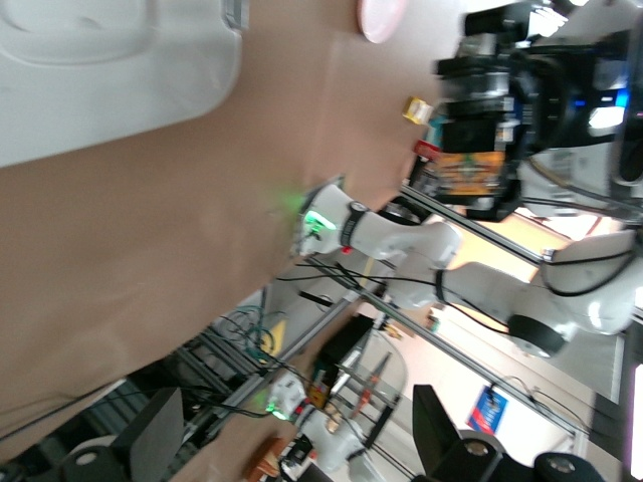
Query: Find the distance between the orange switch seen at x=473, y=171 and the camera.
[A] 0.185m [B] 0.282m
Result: [B] 0.282m
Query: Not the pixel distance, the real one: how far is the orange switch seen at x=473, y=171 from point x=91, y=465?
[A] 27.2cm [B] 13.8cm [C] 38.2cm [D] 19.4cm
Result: [A] 27.2cm
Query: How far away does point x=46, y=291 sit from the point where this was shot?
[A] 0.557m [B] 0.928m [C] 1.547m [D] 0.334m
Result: [A] 0.557m
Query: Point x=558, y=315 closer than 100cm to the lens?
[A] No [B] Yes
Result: [B] Yes
